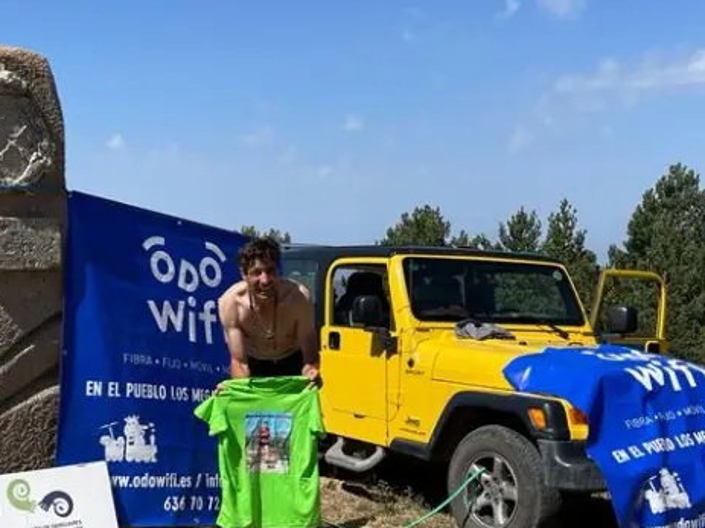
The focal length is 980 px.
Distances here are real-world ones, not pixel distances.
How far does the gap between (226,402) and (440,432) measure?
2.06 metres

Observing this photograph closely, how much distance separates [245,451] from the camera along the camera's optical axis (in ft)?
15.0

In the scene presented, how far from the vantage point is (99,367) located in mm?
4833

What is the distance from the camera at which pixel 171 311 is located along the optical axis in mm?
5243

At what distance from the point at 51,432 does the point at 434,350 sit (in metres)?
2.69

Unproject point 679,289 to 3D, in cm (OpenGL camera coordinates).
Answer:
(803, -68, -2573)

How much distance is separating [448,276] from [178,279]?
2400 mm

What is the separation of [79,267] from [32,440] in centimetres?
89

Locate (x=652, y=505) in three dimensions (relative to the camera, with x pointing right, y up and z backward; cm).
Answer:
(162, -133, -558)

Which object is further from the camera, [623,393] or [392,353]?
[392,353]

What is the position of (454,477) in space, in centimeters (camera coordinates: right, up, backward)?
(62, -131, -610)

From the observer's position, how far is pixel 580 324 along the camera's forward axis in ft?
24.0

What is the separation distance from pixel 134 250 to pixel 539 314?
3.34 metres

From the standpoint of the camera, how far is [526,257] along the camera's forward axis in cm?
752

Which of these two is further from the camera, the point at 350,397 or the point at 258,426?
the point at 350,397

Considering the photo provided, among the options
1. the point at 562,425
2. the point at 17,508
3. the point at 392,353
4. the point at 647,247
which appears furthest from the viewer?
the point at 647,247

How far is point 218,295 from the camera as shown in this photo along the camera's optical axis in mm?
5513

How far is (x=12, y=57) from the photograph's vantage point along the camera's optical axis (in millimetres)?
4415

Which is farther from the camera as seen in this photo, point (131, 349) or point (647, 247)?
point (647, 247)

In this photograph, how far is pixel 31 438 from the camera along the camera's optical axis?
4554mm

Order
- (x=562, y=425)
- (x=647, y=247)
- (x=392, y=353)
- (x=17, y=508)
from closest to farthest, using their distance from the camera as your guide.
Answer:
(x=17, y=508) < (x=562, y=425) < (x=392, y=353) < (x=647, y=247)

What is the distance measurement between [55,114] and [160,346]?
1357 millimetres

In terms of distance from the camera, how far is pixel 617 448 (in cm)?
555
